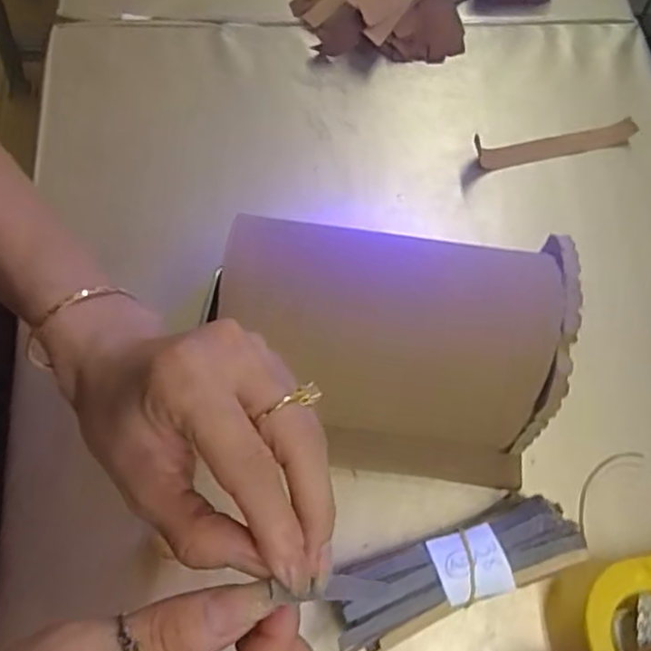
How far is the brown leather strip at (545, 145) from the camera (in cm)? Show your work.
Edges: (475, 151), (638, 133)
Real size ~ 13.4 cm
Size in the image = sqrt((638 - 475)**2 + (151 - 133)**2) = 164 px
Focal length ~ 670 px
Distance = focal length * real size / size in the image = 670 * 13.4 / 164 = 54.7 cm
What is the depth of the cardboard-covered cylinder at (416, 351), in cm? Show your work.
Edges: (205, 318), (580, 318)
Real size ~ 23.4 cm
Size in the image = 580 - 205 = 375 px
Distance = focal length * real size / size in the image = 670 * 23.4 / 375 = 41.8 cm
